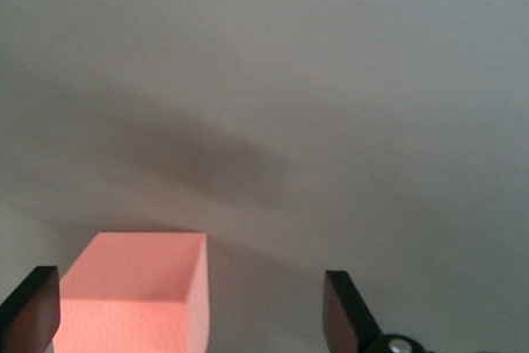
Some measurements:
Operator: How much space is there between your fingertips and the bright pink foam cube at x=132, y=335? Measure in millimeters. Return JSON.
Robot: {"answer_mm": 31}
